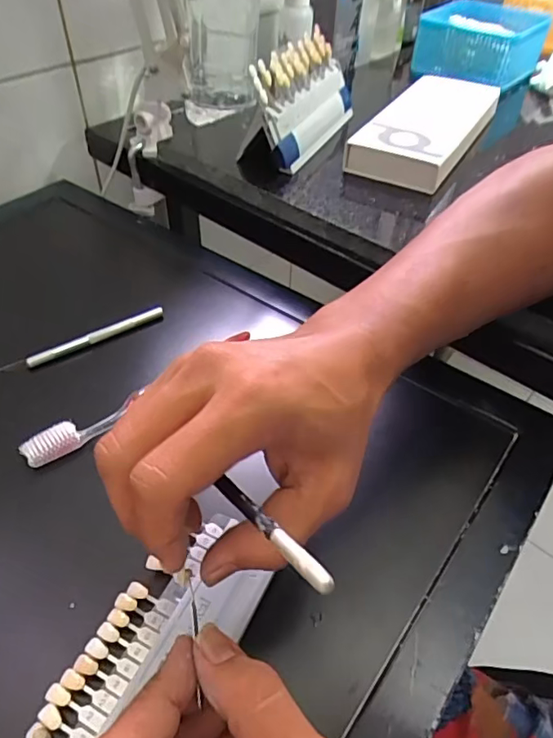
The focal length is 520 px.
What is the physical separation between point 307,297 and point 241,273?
69 mm

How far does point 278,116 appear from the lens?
484mm

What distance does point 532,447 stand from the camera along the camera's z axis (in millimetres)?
365

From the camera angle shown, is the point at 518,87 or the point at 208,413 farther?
the point at 518,87

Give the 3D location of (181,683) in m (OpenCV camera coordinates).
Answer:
(-0.036, 0.118, 0.192)

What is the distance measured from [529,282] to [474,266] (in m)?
0.050

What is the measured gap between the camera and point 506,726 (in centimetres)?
36.5

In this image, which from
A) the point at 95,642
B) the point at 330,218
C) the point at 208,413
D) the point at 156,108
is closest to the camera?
the point at 208,413

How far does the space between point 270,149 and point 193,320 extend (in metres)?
0.171

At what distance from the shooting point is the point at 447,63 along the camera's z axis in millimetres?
635

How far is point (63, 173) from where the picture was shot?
615 mm

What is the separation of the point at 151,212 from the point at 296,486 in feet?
1.490

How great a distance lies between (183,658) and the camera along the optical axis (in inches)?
7.83

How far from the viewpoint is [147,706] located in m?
0.182

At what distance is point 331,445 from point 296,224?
290mm

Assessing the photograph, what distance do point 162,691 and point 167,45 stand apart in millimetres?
523

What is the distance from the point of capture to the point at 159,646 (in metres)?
0.268

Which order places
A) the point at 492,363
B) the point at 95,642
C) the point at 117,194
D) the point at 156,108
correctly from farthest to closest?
the point at 117,194, the point at 156,108, the point at 492,363, the point at 95,642

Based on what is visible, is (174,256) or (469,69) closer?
(174,256)

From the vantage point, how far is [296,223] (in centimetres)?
46.4

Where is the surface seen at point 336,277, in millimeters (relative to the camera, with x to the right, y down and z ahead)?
(52, -79, 455)

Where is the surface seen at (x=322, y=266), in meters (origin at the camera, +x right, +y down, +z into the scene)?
(0.040, -0.089, 0.462)

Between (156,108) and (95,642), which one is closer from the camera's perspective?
(95,642)
